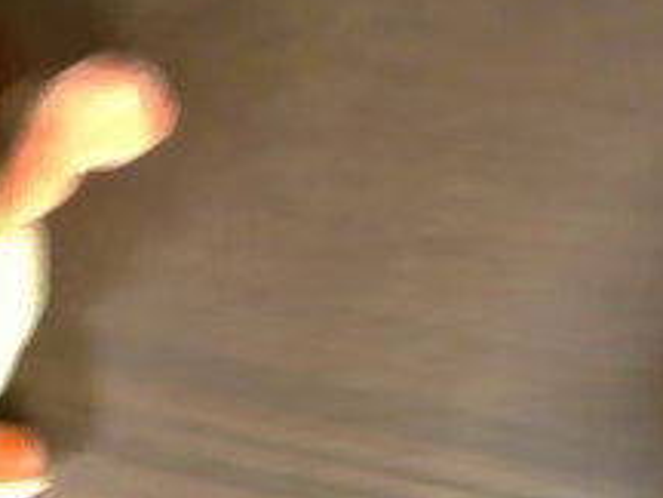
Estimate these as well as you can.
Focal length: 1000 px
<question>What's the camera's distance to point (329,367), in m? Round it. Tell me briefly.</question>
<answer>Roughly 0.25 metres.</answer>
<question>What's the z-distance of point (219,425) from the camera, in m? Round it. Tell me briefly.</question>
<answer>About 0.26 metres from the camera.</answer>
<question>From this vantage point, how far off is point (228,345), in m? Round it. Tell me briefly.</question>
<answer>Depth: 0.25 metres.</answer>
